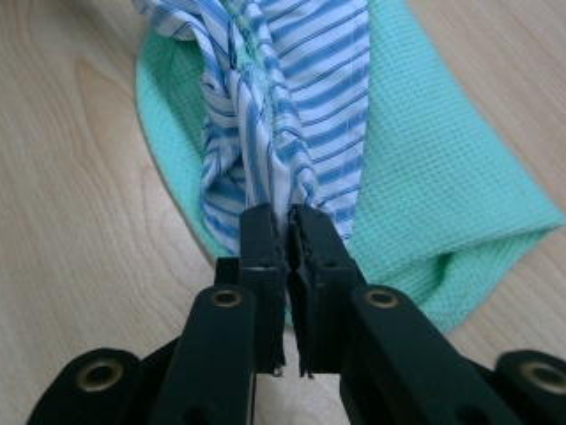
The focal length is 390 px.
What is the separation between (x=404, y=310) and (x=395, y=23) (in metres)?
0.13

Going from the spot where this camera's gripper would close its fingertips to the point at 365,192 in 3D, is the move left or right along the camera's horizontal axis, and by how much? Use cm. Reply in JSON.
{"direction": "right", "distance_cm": 2.8}

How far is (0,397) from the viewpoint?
0.10 m

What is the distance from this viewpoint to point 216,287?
0.07 meters

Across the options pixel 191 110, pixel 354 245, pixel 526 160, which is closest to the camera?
pixel 354 245

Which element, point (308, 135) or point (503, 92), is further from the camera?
point (503, 92)

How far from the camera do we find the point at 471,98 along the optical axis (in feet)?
0.60

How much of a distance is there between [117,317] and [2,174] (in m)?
0.07

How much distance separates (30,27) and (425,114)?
16.5 centimetres

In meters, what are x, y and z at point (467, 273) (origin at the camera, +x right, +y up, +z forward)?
(0.067, -0.022, 0.146)

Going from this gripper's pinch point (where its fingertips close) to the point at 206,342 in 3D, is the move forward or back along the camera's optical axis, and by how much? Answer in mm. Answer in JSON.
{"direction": "back", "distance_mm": 53}

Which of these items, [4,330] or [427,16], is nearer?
[4,330]

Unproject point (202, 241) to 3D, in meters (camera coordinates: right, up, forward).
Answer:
(-0.028, -0.010, 0.131)

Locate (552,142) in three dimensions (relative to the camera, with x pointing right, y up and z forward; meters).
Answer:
(0.121, 0.031, 0.183)

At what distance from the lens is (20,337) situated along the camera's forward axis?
112 millimetres

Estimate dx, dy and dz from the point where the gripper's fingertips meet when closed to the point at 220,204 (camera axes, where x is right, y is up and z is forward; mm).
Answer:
(-19, 11, 11)

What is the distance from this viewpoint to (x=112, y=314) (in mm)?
120

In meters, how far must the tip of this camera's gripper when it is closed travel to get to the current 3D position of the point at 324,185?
0.03

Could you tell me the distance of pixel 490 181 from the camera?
14.8cm

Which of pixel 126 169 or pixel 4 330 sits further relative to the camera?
pixel 126 169

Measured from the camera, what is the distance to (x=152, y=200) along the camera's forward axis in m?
0.14

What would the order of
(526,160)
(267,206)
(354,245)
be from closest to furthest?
(267,206), (354,245), (526,160)

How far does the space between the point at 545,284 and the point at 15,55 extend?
229 mm

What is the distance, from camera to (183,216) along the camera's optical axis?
13.6cm

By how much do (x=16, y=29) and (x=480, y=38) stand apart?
21.5 centimetres

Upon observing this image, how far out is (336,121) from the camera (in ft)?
0.44

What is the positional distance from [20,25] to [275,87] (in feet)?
0.39
